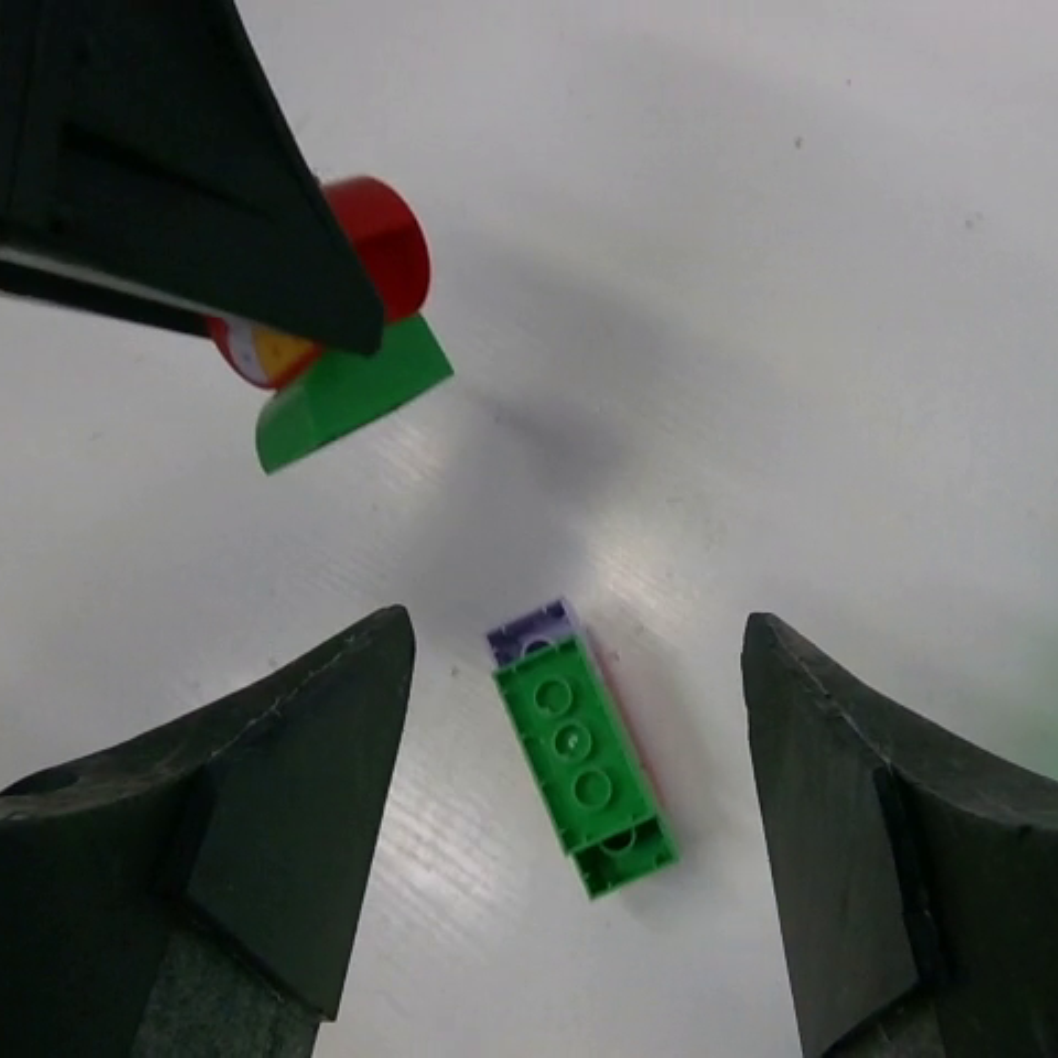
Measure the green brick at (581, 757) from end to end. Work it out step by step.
Real span ≈ 7.9 cm
Opposite edges: (538, 652), (632, 880)
Apparent span = √((632 - 538)² + (880 - 652)²) = 247 px
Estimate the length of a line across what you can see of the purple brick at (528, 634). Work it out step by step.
Real span ≈ 3.0 cm
Opposite edges: (493, 650), (574, 615)
Apparent span = √((574 - 493)² + (650 - 615)²) = 88 px
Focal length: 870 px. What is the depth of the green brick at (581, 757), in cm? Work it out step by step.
Distance = focal length × real span / apparent span = 870 × 7.9 / 247 = 27.8 cm
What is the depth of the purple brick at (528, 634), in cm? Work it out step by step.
Distance = focal length × real span / apparent span = 870 × 3.0 / 88 = 29.7 cm
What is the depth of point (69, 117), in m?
0.140
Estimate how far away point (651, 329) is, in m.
0.359
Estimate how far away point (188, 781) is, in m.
0.077
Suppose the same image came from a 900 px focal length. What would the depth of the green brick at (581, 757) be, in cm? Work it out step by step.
Distance = focal length × real span / apparent span = 900 × 7.9 / 247 = 28.8 cm
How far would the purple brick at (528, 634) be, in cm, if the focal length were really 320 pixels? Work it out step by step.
Distance = focal length × real span / apparent span = 320 × 3.0 / 88 = 10.9 cm
